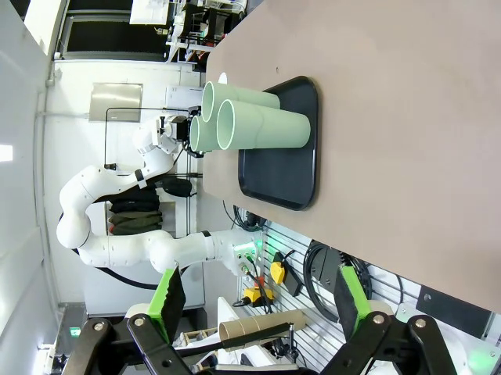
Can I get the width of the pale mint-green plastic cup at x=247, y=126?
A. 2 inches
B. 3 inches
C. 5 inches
B
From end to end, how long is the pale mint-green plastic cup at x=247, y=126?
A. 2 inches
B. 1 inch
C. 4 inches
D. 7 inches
D
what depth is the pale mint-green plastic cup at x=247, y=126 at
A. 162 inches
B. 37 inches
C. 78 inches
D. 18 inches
D
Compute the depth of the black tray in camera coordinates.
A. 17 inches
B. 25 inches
B
